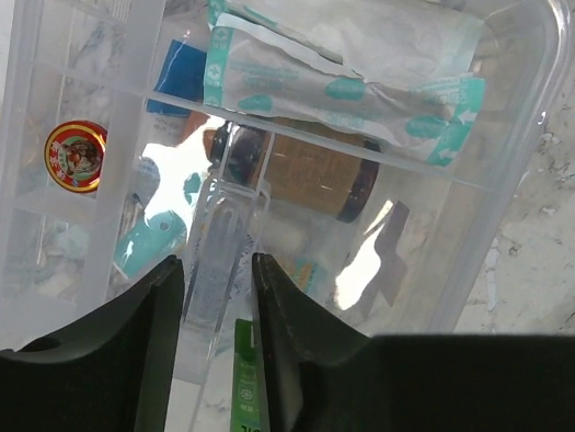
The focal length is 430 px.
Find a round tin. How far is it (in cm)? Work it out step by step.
Position in the image: (76, 156)
Edge pixels: (67, 190), (79, 121)
Size in pixels = sqrt((79 - 67)**2 + (190 - 121)**2) = 70 px
Real size ~ 2.5 cm
Distance from the camera = focal length * real size / size in pixels = 430 * 2.5 / 70 = 15.4 cm
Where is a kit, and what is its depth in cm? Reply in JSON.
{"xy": [540, 19], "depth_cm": 11.9}
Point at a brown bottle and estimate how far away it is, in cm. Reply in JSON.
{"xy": [310, 174], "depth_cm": 23.6}
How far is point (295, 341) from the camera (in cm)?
7.4
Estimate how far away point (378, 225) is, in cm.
25.8
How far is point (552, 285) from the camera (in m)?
0.259
